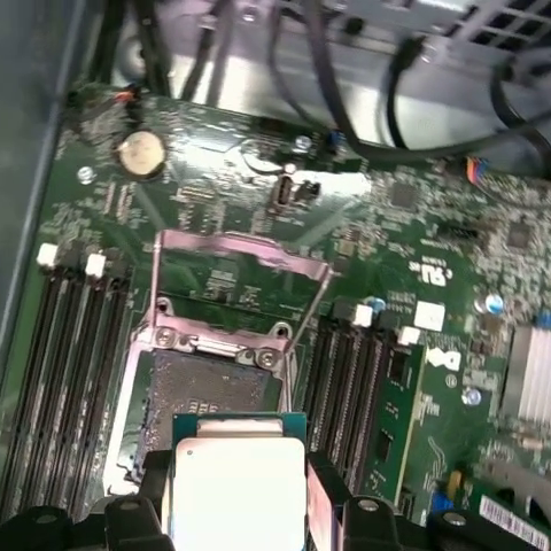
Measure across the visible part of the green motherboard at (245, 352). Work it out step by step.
Real size ≈ 22.7 cm
Edge pixels: (21, 306), (511, 407)
Size in pixels = √((511 − 21)² + (407 − 306)²) = 500 px
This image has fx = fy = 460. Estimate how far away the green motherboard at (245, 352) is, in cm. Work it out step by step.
Depth = focal length × real size / size in pixels = 460 × 22.7 / 500 = 20.9 cm
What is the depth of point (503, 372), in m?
0.211
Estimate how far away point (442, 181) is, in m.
0.214
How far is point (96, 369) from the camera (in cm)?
20.3
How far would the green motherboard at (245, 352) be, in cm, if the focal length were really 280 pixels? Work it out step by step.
Depth = focal length × real size / size in pixels = 280 × 22.7 / 500 = 12.7 cm
